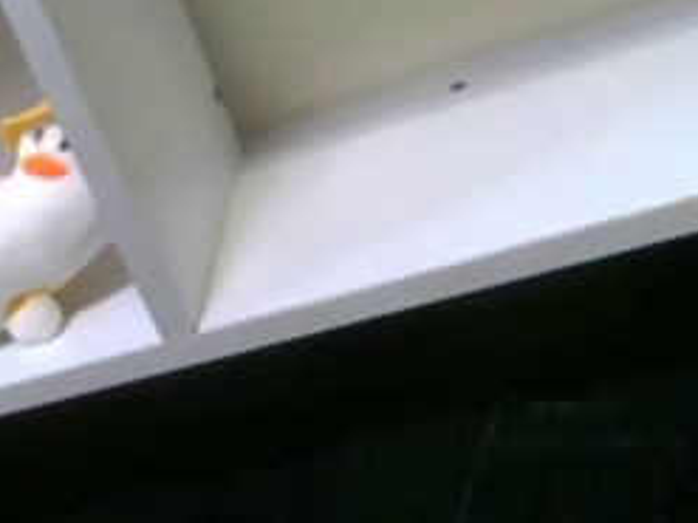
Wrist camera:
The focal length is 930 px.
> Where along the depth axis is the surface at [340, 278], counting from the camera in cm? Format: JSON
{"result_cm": 32.2}
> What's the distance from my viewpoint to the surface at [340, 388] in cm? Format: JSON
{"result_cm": 42.0}
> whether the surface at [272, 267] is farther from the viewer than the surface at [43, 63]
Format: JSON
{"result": true}
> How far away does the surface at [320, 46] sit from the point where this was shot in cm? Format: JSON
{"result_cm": 47.9}
